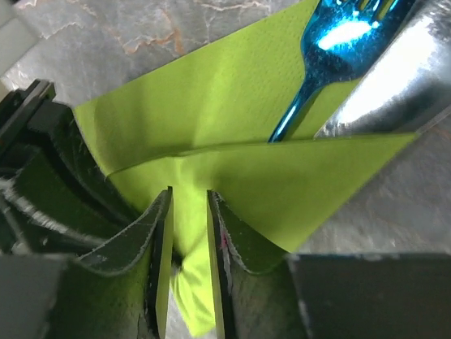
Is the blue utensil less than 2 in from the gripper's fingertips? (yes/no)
no
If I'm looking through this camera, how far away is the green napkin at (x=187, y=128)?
That's 6.2 in.
